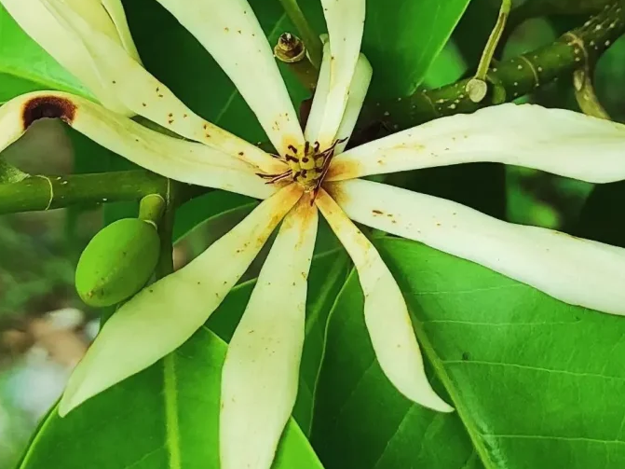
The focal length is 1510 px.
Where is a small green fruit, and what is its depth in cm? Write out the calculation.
Location: (117, 262)
Edges: (83, 300), (150, 222)
Span in the image = sqrt((150 - 83)^2 + (300 - 222)^2) = 103 px
True span: about 1.1 cm
Depth = focal length * true span / span in the image = 1510 * 1.1 / 103 = 16.1 cm
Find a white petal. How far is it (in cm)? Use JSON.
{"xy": [539, 256], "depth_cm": 16.0}
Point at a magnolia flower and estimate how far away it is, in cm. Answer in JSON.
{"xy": [301, 169], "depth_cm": 17.3}
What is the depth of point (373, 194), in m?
0.17
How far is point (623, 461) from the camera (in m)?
0.17
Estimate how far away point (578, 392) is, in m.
0.17
